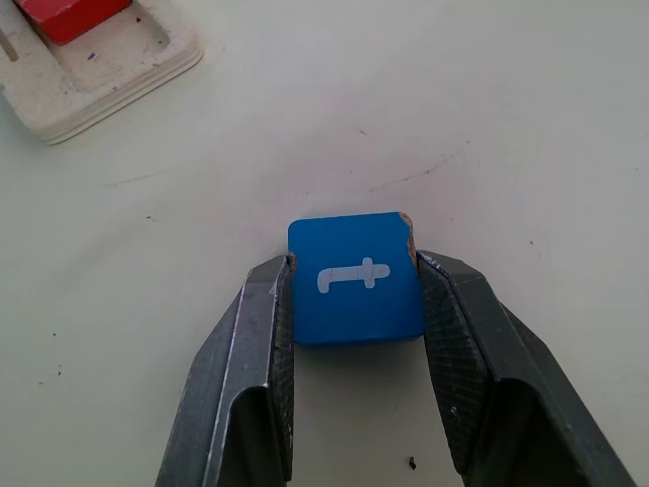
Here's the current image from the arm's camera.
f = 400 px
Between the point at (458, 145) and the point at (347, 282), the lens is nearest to the point at (347, 282).
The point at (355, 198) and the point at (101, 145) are 7.8 cm apart.
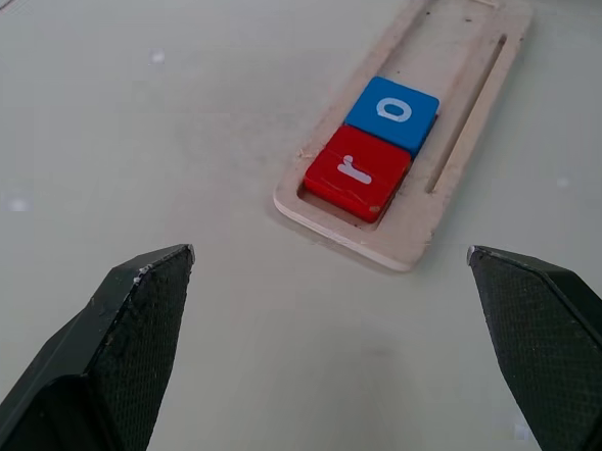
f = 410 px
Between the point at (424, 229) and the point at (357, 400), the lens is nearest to the point at (357, 400).
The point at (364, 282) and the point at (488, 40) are 14.1 cm apart.
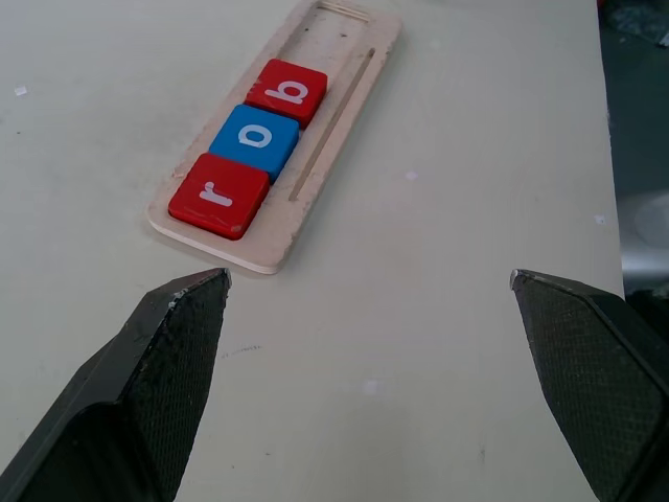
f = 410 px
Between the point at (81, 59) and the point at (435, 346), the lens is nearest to the point at (435, 346).
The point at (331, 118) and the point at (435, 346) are 11.4 cm apart.
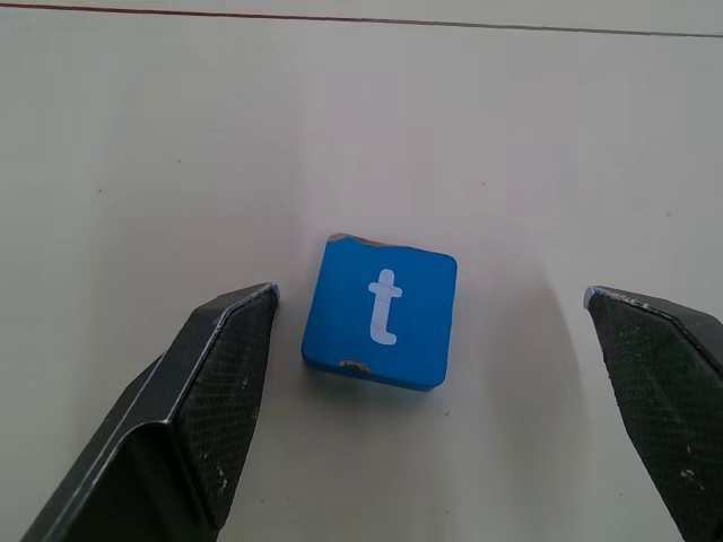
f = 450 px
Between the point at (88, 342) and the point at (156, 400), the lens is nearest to the point at (156, 400).
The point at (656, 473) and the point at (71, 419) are 10.7 cm apart.
